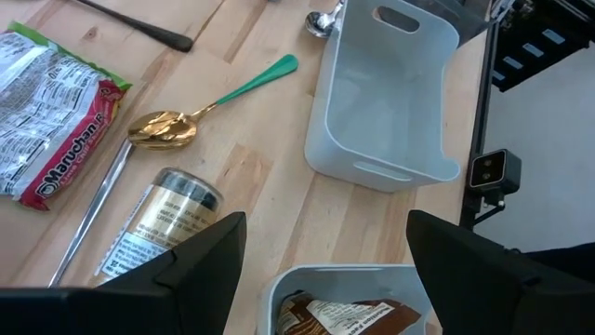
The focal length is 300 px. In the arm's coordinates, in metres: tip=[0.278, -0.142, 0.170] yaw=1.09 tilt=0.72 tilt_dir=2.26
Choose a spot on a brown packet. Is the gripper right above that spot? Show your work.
Brown packet: at (310, 316)
Going straight down, the gripper lands at: (248, 247)
Gap right in the picture ≈ 0.036 m
Gap up in the picture ≈ -0.050 m
Picture right, in the arm's axes = (cos(yaw), sin(yaw)) = (cos(1.09), sin(1.09)) = (0.462, 0.887)
Picture up, in the arm's axes = (-sin(yaw), cos(yaw)) = (-0.887, 0.462)
Move = gap right × picture right + gap up × picture up = 0.036 × (0.462, 0.887) + (-0.050) × (-0.887, 0.462) = (0.061, 0.009) m
Goal = tip + move = (0.278, -0.142) + (0.061, 0.009) = (0.339, -0.133) m
Length of the move = √(0.061² + 0.009²) = 0.062 m
Lined up (within 0.02 m)? 0.062 ≥ 0.02, so no
